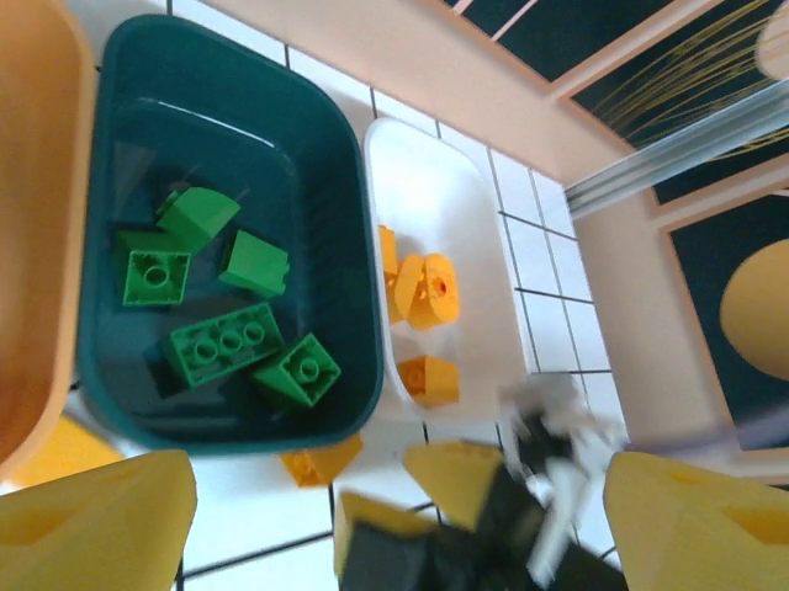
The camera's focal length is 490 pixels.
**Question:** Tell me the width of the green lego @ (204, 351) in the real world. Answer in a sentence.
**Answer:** The real-world width of the green lego @ (204, 351) is close to 3.3 cm.

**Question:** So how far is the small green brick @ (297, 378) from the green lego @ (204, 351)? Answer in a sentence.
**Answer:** As the crow flies, the small green brick @ (297, 378) to the green lego @ (204, 351) is 5.5 cm.

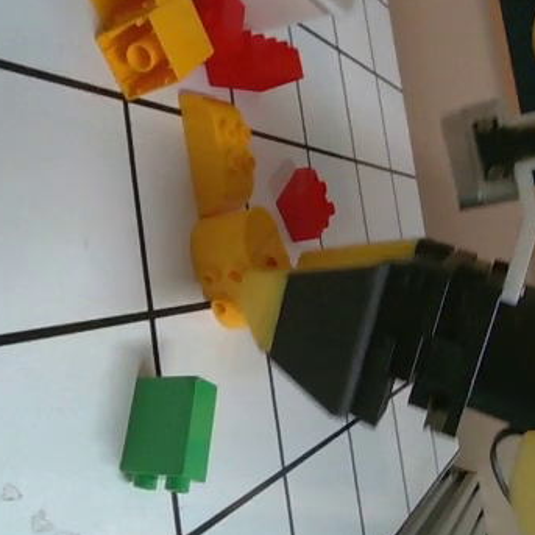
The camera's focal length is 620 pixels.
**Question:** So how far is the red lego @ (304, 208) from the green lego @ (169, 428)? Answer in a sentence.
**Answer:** As the crow flies, the red lego @ (304, 208) to the green lego @ (169, 428) is 19.4 cm.

